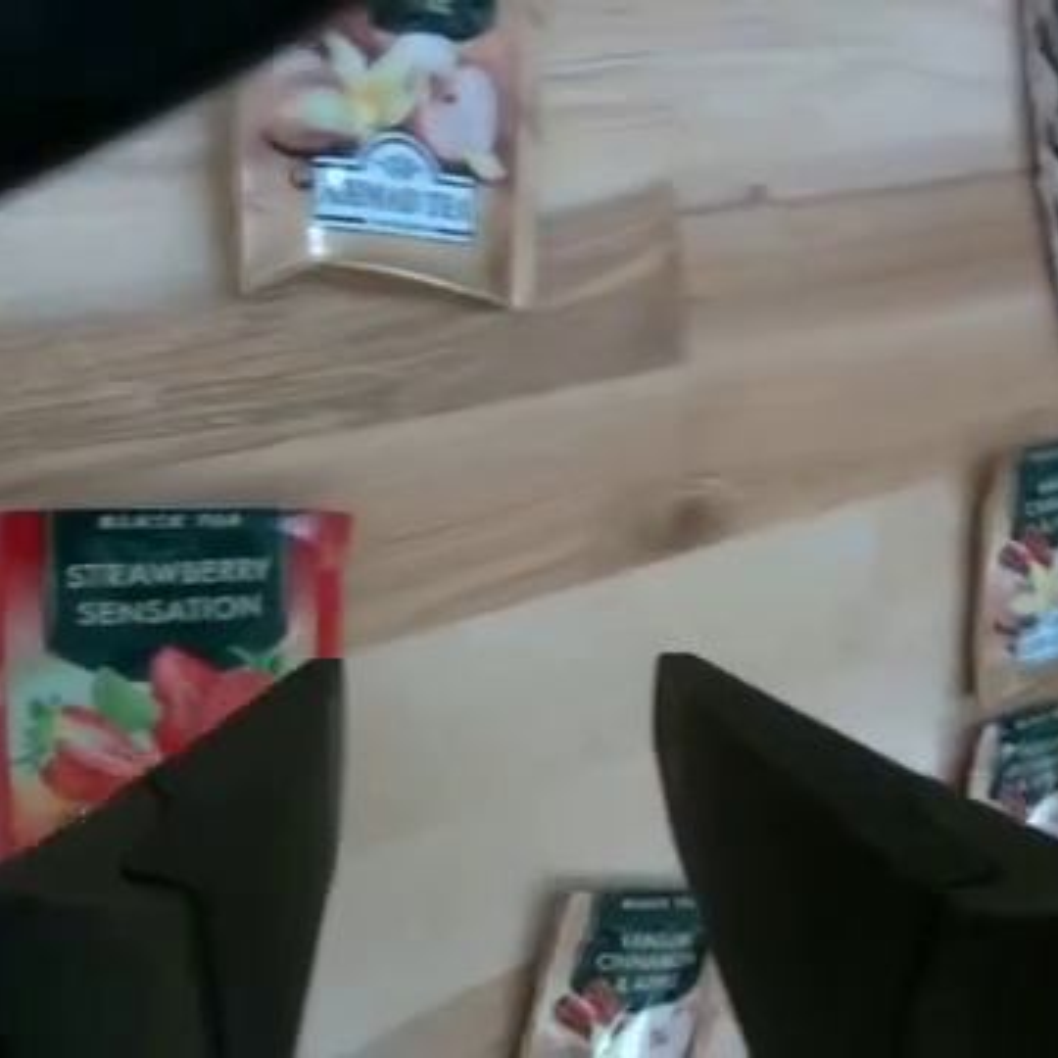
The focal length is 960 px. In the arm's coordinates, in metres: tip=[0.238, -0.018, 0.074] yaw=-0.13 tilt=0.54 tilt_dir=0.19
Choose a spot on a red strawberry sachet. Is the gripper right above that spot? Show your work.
Red strawberry sachet: pixel (151, 606)
Going straight down, the gripper lands at: (266, 571)
Error right in the image ≈ -0.022 m
Error up in the image ≈ -0.004 m
Image right, in the arm's axes = (cos(yaw), sin(yaw)) = (cos(-0.13), sin(-0.13)) = (0.992, -0.130)
Image up, in the arm's axes = (-sin(yaw), cos(yaw)) = (0.130, 0.992)
Move = error right × image right + error up × image up = -0.022 × (0.992, -0.130) + (-0.004) × (0.130, 0.992) = (-0.022, -0.001) m
Goal = tip + move = (0.238, -0.018) + (-0.022, -0.001) = (0.216, -0.019) m
Distance to move = √((-0.022)² + (-0.001)²) = 0.022 m
Lined up (within 0.02 m)? 0.022 ≥ 0.02, so no
